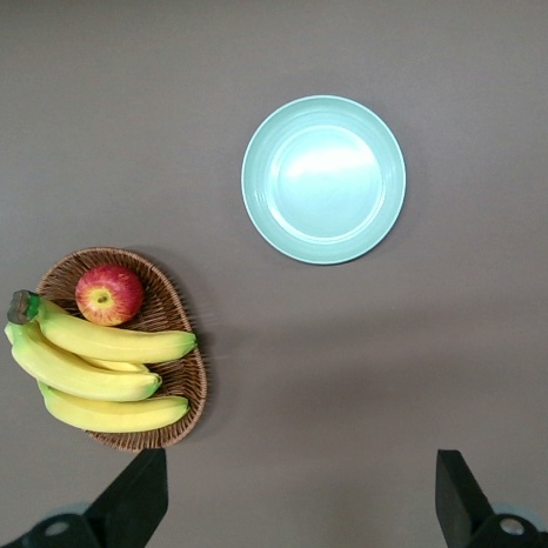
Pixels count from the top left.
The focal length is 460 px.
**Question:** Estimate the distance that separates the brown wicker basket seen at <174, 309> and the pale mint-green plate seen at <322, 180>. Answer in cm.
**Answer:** 24.8 cm

